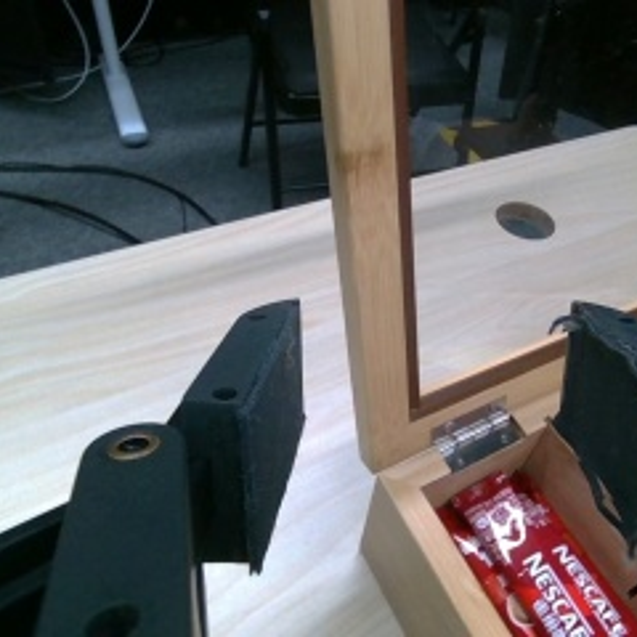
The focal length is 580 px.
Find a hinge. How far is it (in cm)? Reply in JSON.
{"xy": [479, 431], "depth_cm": 24.0}
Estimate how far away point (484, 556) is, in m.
0.233
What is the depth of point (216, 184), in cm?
148.3
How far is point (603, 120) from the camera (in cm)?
22.7
